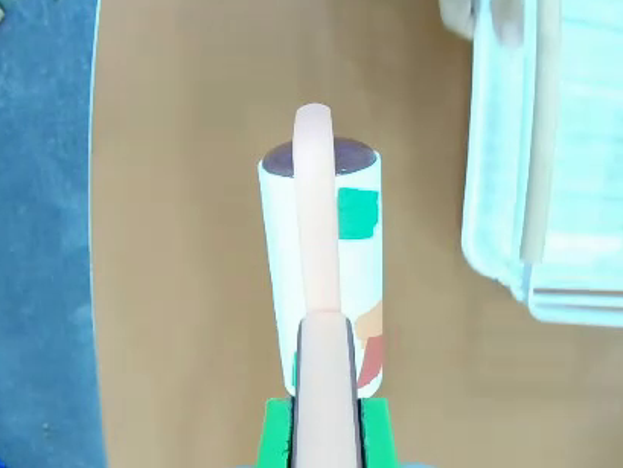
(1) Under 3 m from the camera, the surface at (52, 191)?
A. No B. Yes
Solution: B.
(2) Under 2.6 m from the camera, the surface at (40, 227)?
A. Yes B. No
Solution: A.
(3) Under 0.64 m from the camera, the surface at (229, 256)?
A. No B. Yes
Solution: B.
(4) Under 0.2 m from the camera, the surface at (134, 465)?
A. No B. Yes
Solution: A.
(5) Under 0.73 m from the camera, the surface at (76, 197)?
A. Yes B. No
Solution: B.
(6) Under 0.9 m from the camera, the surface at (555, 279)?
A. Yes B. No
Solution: A.
